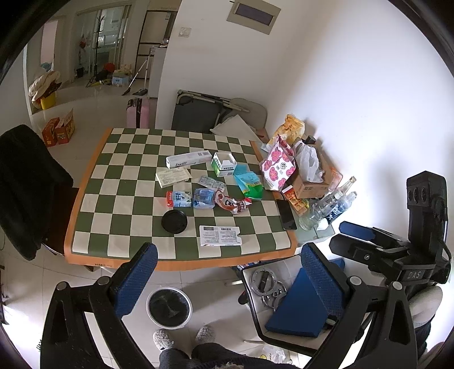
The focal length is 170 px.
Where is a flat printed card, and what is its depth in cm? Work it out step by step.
Position in the image: (220, 236)
Opposite edges: (220, 226), (220, 246)
Span in the image = 246 - 226 = 20 px
Physical span: about 6.9 cm
Distance = focal length * physical span / span in the image = 170 * 6.9 / 20 = 58.6 cm
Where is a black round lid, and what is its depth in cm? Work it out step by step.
Position in the image: (174, 221)
Opposite edges: (162, 215), (186, 227)
Span in the image = sqrt((186 - 162)^2 + (227 - 215)^2) = 27 px
Physical span: about 8.8 cm
Distance = focal length * physical span / span in the image = 170 * 8.8 / 27 = 55.4 cm
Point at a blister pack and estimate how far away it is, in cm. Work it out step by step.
Position in the image: (212, 182)
Opposite edges: (197, 178), (226, 189)
Span in the image = sqrt((226 - 197)^2 + (189 - 178)^2) = 31 px
Physical span: about 12.8 cm
Distance = focal length * physical span / span in the image = 170 * 12.8 / 31 = 70.2 cm
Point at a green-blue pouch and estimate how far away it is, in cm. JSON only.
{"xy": [250, 184], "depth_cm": 72.8}
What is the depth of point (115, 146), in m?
0.669
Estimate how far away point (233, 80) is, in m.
1.257
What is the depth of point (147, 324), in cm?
77.6
